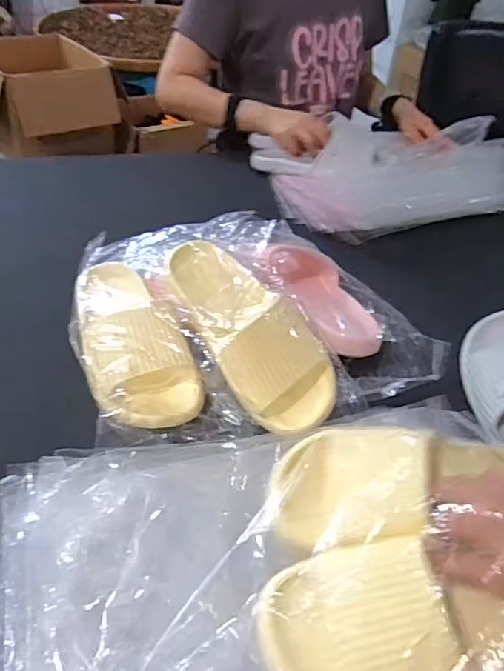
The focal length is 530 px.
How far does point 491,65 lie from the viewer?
1.756 m

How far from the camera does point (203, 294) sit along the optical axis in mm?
587

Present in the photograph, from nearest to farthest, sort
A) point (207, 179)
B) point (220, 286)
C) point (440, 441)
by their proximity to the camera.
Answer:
1. point (440, 441)
2. point (220, 286)
3. point (207, 179)

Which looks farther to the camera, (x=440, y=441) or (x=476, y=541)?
(x=440, y=441)

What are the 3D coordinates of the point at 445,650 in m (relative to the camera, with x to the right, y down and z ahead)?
(0.115, 0.188, 0.313)

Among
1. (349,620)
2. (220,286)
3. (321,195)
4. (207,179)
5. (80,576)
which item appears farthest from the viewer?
(207,179)

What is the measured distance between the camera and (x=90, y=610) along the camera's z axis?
1.193 feet

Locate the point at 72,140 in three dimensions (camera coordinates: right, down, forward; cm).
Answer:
(-74.1, -80.6, 216.7)

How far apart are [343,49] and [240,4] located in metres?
0.240

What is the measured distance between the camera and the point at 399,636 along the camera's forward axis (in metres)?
0.323

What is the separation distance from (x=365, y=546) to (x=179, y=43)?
1.004m

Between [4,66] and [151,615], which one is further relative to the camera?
[4,66]

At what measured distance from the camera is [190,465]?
1.475 ft

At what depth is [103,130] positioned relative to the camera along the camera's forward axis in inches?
88.14

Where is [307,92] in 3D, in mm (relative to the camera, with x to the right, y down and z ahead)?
(121, -525, 1133)

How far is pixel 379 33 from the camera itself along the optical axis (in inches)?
48.76

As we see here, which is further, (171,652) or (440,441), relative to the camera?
(440,441)

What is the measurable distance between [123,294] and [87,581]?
0.342 meters

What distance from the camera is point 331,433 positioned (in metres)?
0.440

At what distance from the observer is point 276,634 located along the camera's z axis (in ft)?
1.196

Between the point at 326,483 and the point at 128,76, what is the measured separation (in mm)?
2261

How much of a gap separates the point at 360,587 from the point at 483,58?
190.7cm

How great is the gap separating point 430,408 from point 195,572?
256 millimetres
